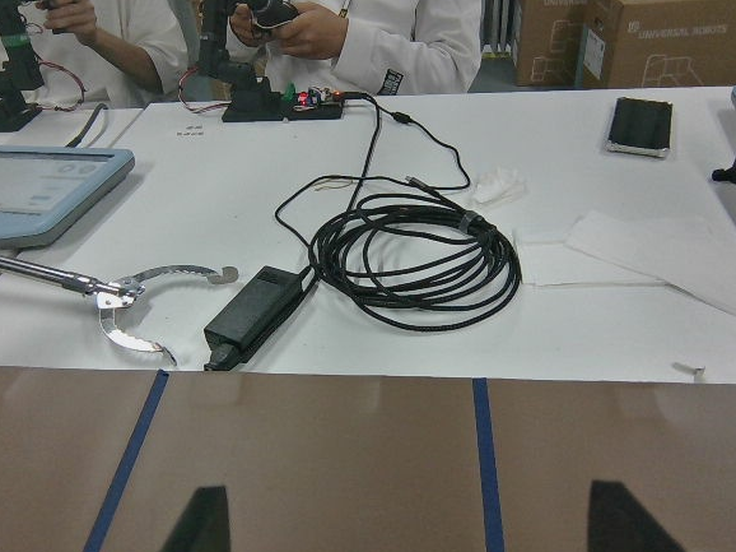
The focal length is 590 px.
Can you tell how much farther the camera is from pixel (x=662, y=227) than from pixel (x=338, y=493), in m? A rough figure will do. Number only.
0.31

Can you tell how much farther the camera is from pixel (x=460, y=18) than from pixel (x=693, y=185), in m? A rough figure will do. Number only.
0.45

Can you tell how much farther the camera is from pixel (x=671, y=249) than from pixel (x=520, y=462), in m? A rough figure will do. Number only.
0.27

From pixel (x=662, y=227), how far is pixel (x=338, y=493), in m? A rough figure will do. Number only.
0.51

